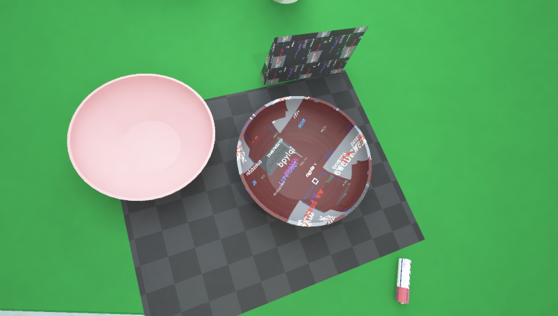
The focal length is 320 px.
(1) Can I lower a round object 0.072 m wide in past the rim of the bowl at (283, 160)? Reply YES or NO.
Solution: YES
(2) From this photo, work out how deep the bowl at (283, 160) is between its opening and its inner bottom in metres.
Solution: around 0.045 m
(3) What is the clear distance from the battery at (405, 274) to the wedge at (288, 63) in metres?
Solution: around 0.276 m
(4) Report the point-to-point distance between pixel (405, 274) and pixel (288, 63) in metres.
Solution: around 0.302 m
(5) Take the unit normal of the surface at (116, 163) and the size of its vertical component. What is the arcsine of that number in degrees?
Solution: around 60 deg
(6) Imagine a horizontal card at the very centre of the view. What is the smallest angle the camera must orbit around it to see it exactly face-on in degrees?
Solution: around 23 deg
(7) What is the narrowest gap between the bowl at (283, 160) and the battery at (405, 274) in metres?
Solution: around 0.093 m
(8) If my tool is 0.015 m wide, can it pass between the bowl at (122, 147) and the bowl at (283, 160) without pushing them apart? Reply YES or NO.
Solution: YES
